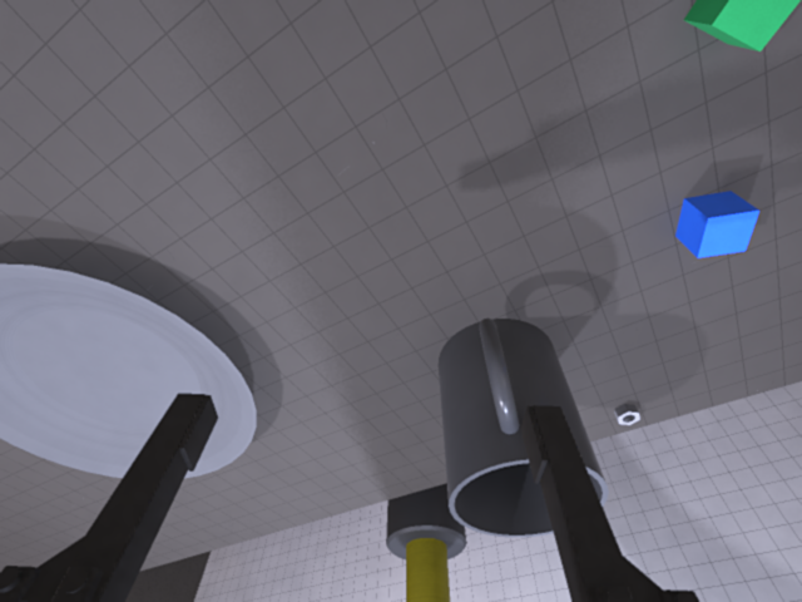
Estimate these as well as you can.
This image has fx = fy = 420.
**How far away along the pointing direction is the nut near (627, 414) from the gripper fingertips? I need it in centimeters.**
13.6 cm.

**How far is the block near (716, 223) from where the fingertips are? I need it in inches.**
8.1 in.

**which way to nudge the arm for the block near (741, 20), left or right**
Right.

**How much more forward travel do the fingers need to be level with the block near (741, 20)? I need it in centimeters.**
11.0 cm.

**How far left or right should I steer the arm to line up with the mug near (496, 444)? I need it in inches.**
2.3 in to the right.

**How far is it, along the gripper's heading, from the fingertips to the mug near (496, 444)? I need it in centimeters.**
4.4 cm.

